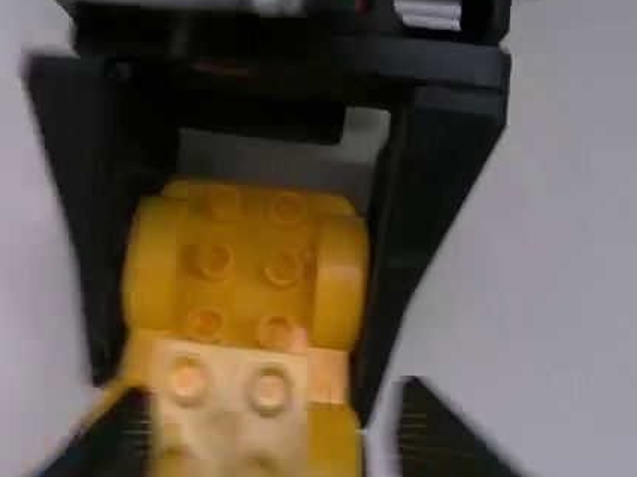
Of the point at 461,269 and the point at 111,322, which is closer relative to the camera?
the point at 111,322

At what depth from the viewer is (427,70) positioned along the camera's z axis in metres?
0.117

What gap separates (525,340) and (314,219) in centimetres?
7.1

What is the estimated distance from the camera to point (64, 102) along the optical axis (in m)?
0.120

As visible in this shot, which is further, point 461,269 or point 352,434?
point 461,269

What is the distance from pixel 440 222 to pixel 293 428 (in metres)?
0.051

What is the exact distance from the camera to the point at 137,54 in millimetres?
120

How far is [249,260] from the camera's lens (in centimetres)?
14.6

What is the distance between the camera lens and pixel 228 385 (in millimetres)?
119

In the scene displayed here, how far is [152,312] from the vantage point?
137mm

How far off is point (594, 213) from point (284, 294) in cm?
11.0

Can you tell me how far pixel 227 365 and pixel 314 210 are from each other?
0.050m

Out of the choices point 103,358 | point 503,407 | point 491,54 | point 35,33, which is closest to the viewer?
point 491,54

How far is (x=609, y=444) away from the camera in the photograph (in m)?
0.160

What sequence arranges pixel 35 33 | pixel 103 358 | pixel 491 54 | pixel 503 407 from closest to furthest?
pixel 491 54 < pixel 103 358 < pixel 503 407 < pixel 35 33

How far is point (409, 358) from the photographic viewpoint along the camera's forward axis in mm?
165

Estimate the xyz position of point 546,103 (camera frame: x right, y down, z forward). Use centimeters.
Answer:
(8.1, -4.8, 21.1)

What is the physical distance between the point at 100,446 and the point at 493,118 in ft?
0.303

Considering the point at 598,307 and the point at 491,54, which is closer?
the point at 491,54

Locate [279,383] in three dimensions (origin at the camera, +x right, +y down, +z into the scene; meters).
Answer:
(-0.008, 0.029, 0.120)

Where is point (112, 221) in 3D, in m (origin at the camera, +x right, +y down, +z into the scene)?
(-0.047, -0.004, 0.129)

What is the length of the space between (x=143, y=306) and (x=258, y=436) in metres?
0.043

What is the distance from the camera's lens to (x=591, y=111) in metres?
0.212
